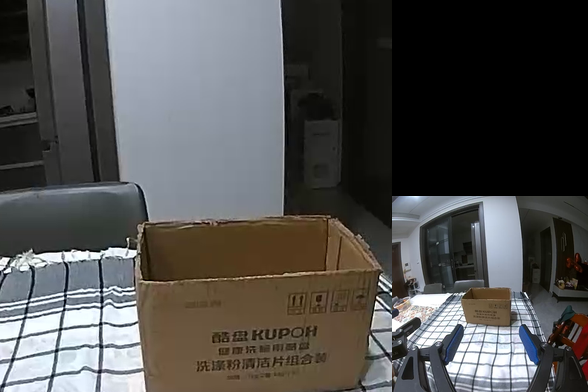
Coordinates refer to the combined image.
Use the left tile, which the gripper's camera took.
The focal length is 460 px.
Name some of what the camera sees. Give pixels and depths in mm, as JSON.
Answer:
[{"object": "brown cardboard box", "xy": [257, 315], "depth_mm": 408}]

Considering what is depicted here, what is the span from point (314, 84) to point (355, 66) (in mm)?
600

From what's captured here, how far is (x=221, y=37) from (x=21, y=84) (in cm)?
263.9

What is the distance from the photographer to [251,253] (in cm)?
54.6

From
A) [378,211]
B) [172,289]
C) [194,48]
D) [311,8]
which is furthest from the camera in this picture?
[311,8]

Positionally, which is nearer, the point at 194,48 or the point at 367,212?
the point at 194,48

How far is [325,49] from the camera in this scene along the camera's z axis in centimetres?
373.4

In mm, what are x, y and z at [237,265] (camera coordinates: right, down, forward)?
(50, 84, 549)

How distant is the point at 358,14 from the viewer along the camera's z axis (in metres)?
3.13

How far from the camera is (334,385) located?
1.457 ft

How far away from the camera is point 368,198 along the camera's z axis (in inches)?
129.00

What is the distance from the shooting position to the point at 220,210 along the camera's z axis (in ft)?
5.51

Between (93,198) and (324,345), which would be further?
(93,198)

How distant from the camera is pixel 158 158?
5.253ft

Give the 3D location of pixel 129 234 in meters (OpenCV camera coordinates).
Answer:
(-0.131, 0.076, 0.898)

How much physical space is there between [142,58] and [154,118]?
0.21 meters

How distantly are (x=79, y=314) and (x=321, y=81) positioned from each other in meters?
3.65

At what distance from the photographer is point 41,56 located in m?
1.69
